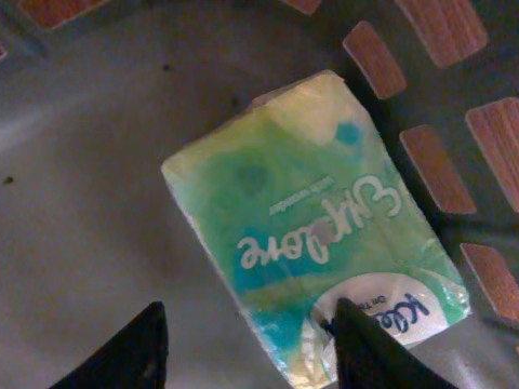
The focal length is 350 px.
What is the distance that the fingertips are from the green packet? approx. 3 centimetres
